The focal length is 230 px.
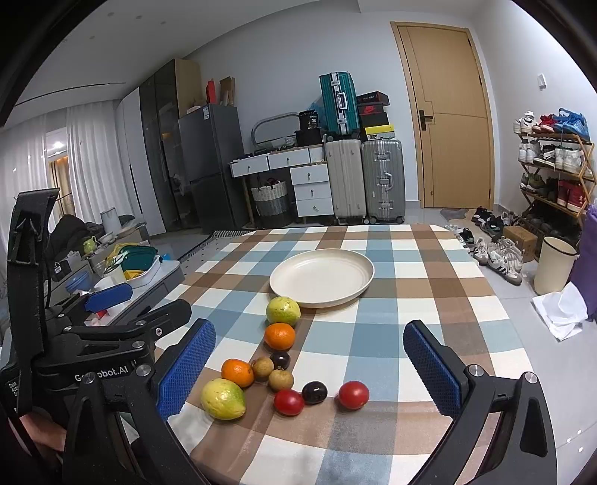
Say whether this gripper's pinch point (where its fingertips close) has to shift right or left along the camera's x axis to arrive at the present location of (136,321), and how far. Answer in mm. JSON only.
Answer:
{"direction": "left", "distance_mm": 105}

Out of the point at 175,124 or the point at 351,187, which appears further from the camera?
the point at 175,124

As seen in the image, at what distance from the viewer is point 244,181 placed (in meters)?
2.25

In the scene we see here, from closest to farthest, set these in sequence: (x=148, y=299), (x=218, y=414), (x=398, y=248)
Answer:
(x=218, y=414), (x=398, y=248), (x=148, y=299)

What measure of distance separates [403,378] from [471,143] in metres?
2.60

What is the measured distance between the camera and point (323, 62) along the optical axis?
175.9 cm

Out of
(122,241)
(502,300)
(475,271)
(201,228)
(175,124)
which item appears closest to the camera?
(475,271)

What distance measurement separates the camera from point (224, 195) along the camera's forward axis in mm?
2240

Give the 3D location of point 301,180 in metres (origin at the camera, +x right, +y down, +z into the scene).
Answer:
(-0.073, -0.710, 2.002)

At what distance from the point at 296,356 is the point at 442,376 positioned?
24.7 centimetres

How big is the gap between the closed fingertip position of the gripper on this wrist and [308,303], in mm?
223

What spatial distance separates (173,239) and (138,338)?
3135mm

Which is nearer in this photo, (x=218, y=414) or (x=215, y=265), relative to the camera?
(x=218, y=414)

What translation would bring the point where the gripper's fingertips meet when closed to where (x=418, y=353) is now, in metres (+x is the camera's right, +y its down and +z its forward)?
(0.049, 0.007, -0.039)

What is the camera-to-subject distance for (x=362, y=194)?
6.270 feet

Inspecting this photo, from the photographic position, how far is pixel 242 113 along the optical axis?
7.346 feet

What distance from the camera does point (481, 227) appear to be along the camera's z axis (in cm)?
152.9

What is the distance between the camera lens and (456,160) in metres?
1.90

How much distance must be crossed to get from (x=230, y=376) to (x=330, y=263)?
1.072 feet

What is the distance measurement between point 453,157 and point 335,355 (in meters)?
2.50

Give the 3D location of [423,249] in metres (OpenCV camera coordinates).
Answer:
(0.274, -0.021, 0.504)

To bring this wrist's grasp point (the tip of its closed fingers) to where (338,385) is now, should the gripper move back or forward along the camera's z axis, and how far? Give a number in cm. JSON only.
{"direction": "forward", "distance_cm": 10.8}

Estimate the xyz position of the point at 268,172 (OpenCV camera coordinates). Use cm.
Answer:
(-43.3, -92.3, 230.7)

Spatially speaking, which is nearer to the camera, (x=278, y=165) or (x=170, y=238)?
(x=278, y=165)

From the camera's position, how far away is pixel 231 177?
222.2 centimetres

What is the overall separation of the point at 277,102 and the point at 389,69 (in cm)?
127.2

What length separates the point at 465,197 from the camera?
6.707 ft
